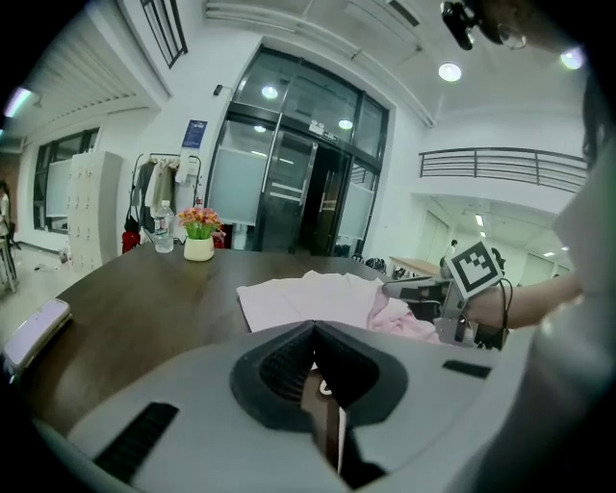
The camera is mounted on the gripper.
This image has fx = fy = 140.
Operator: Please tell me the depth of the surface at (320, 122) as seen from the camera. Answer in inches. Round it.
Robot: 97 inches
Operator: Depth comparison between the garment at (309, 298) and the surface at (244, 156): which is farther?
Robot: the surface at (244, 156)
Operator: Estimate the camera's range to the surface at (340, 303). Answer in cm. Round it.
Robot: 38 centimeters
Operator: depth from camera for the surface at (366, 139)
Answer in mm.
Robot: 2956 millimeters
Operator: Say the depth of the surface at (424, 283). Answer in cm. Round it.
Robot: 19 centimeters
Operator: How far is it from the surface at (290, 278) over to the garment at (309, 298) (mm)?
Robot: 109 millimeters
